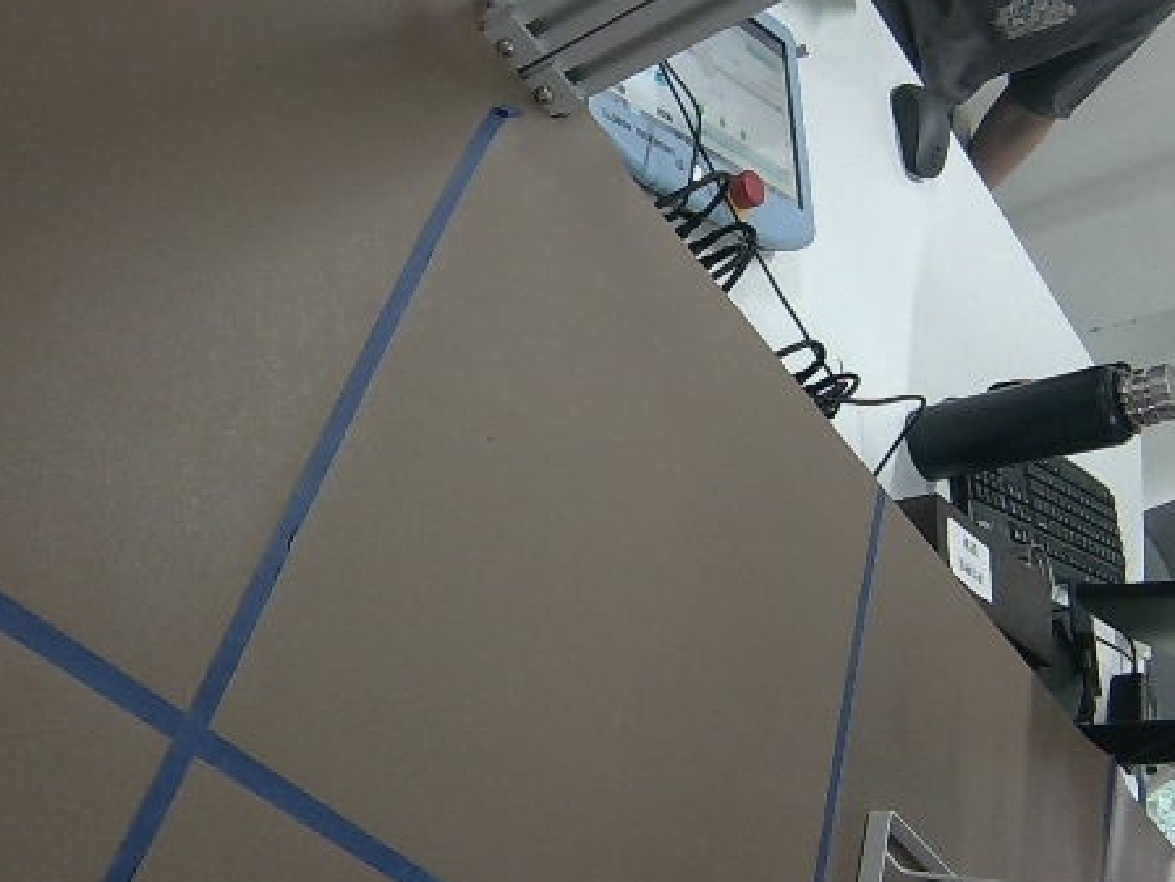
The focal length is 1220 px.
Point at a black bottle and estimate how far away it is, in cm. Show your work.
Location: (1084, 409)
Endpoints: (1036, 381), (1051, 455)
Span in the image = sqrt((1051 - 1036)**2 + (455 - 381)**2) = 76 px
True span ~ 6.6 cm
Depth = focal length * true span / span in the image = 1220 * 6.6 / 76 = 105.9 cm
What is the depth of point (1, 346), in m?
0.393
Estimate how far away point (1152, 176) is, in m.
2.411
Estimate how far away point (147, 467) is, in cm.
42.2
